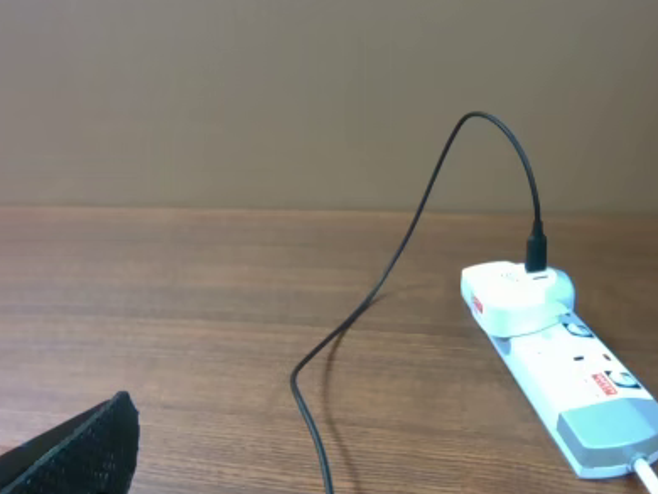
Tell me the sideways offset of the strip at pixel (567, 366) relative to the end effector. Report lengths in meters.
Right by 0.103 meters
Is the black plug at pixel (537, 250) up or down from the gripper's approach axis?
Down
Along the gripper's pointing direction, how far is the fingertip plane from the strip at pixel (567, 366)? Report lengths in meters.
Around 0.204 meters
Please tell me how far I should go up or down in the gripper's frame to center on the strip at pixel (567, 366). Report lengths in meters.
Down by 0.150 meters
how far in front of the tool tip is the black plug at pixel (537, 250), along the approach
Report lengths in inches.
Around 10.5 inches
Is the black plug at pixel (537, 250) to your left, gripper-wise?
No
